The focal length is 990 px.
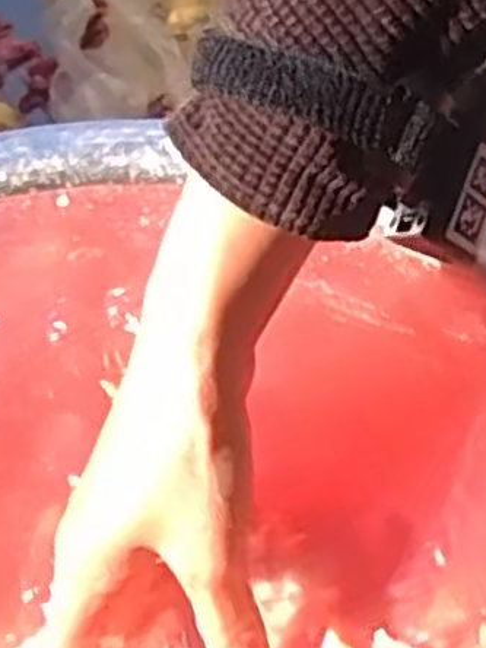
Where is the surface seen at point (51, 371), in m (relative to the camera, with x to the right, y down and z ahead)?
(-0.080, 0.019, 0.431)

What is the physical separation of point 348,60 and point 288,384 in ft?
0.611

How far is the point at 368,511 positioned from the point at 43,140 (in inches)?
8.82

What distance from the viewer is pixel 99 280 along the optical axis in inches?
17.42

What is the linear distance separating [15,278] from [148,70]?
210 millimetres

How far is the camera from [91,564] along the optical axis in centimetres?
35.0

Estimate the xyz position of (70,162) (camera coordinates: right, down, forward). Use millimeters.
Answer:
(-81, -76, 465)

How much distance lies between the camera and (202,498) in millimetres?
325

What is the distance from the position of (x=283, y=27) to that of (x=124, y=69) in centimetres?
32.8

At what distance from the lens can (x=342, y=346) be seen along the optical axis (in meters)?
0.439

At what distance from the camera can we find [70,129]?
469 millimetres

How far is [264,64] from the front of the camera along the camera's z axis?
0.299 metres

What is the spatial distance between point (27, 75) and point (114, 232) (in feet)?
0.809

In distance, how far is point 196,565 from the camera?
33.3 centimetres

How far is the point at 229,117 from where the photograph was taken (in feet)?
0.996

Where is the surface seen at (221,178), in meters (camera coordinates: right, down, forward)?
(-0.007, -0.046, 0.309)

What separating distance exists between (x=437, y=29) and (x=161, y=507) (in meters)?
0.174

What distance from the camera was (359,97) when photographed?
0.300 meters
